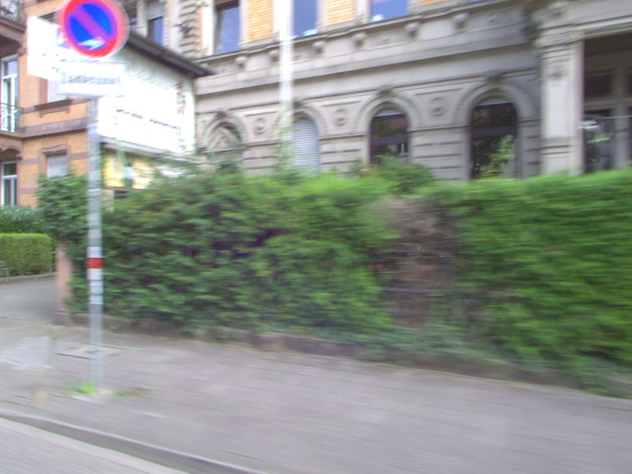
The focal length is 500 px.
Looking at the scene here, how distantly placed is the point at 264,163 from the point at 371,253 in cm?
771

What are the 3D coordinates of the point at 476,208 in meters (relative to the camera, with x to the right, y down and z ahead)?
(1.59, -0.28, 5.28)

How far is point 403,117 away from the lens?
38.6 ft

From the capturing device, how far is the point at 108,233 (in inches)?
264

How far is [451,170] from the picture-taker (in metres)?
11.2

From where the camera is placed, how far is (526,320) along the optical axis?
16.4 ft

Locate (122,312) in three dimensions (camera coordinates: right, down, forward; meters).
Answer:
(-2.78, 1.04, 6.90)

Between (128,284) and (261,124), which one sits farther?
(261,124)

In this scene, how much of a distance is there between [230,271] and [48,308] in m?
4.66

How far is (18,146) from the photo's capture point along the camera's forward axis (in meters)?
16.1

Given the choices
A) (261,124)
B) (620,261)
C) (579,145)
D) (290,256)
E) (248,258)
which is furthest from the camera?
(261,124)

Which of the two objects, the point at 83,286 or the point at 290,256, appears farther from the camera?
the point at 83,286

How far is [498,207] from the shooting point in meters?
5.10

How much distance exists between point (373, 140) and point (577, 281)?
7.76 metres

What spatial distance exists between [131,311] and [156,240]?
1.10m

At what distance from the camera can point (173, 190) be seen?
6136 millimetres

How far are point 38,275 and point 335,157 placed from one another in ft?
28.8

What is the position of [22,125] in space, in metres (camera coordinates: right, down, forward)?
(-10.29, -3.76, 16.43)

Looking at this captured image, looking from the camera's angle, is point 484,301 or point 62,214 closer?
point 484,301

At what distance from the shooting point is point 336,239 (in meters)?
5.65

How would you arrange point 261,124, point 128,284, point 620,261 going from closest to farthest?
point 620,261 < point 128,284 < point 261,124

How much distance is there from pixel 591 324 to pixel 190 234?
14.4 feet

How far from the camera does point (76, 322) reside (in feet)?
23.5
